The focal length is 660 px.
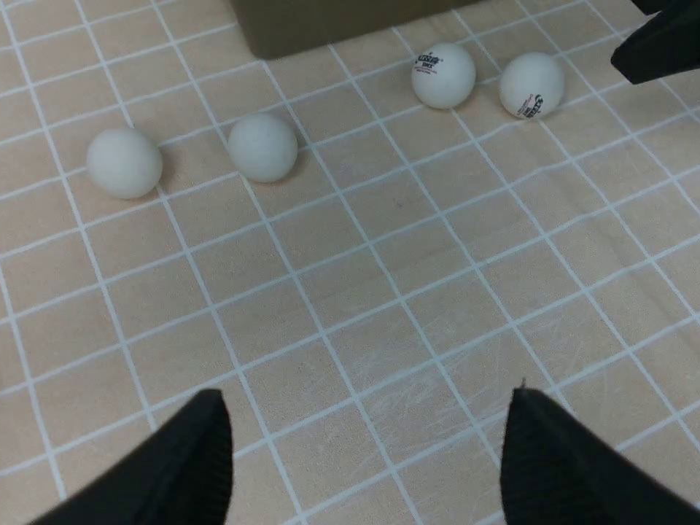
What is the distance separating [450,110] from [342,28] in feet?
0.290

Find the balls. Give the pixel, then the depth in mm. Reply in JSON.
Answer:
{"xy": [261, 146], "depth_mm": 365}

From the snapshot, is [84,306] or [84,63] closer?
[84,306]

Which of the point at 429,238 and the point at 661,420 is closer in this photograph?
the point at 661,420

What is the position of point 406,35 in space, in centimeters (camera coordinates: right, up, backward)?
(3.9, 15.6, -45.4)

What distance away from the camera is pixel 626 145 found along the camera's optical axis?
0.417 metres

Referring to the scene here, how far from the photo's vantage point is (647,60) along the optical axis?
303 mm

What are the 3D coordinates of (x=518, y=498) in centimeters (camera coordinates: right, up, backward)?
(2.8, -3.9, -10.9)

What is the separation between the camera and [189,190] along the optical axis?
0.386 m

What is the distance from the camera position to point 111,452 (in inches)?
12.29

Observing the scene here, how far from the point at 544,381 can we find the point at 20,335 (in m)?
0.269

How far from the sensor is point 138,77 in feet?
1.402

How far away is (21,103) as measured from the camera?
1.354ft

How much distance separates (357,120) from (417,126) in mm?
38

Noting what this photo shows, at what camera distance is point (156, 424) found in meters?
0.320

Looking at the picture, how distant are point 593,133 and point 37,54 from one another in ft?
1.190

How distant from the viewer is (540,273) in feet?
1.209

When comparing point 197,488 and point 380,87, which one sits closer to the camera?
point 197,488
